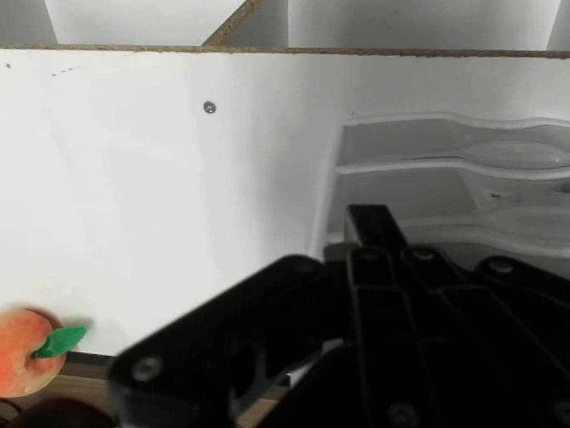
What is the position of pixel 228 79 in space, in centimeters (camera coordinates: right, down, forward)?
(-3.3, -7.9, 26.8)

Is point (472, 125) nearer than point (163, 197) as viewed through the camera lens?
Yes

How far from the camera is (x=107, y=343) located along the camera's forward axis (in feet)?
1.428

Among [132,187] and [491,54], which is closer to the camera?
[491,54]

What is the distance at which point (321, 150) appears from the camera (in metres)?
0.286

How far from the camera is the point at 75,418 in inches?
24.08

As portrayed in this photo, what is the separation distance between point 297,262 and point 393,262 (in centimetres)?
2.7

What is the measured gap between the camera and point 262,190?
1.013 ft

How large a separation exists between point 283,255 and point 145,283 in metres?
0.124

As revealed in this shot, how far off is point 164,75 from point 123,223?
12.6 centimetres

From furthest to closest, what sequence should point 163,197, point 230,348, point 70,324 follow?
point 70,324
point 163,197
point 230,348

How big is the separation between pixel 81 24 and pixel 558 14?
547mm

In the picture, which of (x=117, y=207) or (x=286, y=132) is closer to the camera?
(x=286, y=132)

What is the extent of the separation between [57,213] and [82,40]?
0.332 metres

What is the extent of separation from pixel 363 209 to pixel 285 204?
15.5cm

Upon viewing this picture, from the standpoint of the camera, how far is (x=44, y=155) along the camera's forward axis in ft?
1.043

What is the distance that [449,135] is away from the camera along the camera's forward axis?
0.247 meters

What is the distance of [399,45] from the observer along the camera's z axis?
52.6 cm

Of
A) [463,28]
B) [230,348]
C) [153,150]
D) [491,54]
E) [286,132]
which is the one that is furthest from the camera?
[463,28]

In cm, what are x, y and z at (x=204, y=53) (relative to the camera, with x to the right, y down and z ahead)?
(-4.6, -9.1, 26.1)

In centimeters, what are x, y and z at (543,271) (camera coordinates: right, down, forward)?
(6.7, 1.5, 11.8)

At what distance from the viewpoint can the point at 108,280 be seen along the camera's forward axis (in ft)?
1.257

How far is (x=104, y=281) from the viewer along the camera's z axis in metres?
0.385
